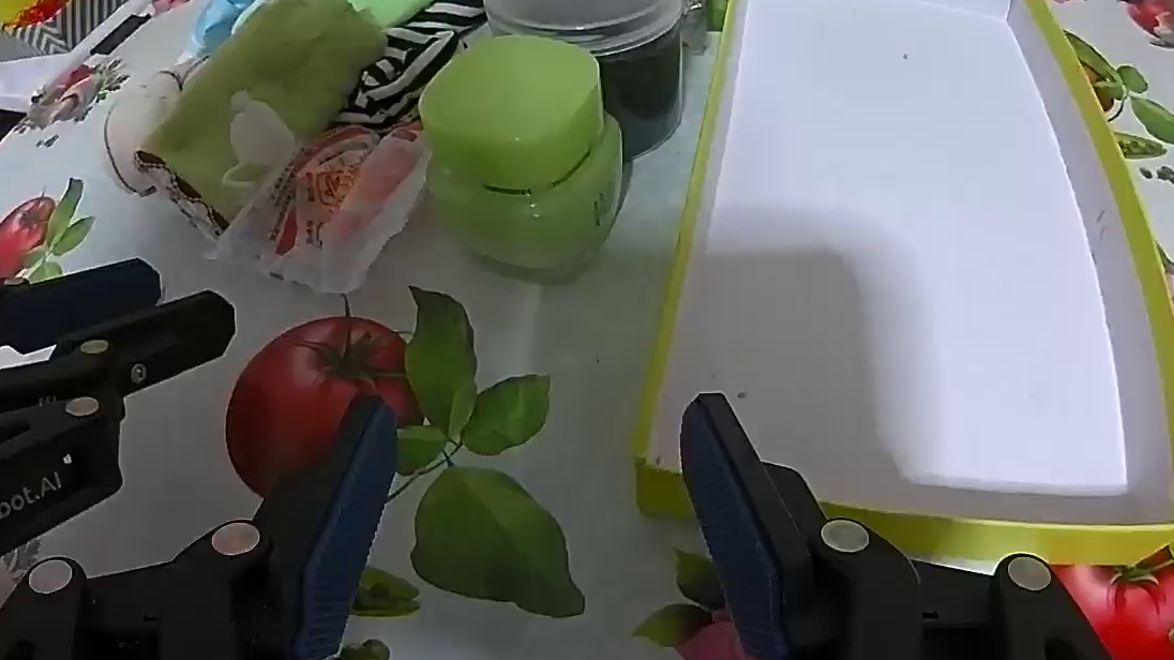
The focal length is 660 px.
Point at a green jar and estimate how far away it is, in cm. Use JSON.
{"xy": [527, 169], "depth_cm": 17.1}
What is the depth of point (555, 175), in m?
0.175
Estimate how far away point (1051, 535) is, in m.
0.103
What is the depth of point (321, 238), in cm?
21.4
